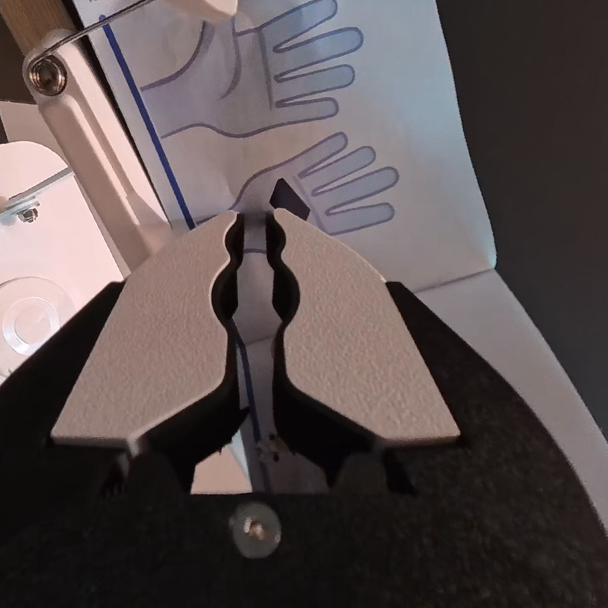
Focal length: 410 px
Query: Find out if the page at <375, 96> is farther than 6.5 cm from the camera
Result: yes
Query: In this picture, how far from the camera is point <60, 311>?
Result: 26.0 cm
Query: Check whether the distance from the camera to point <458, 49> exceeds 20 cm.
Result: no
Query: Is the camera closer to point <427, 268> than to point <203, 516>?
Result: no
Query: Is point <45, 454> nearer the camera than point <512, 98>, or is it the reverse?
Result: point <45, 454>
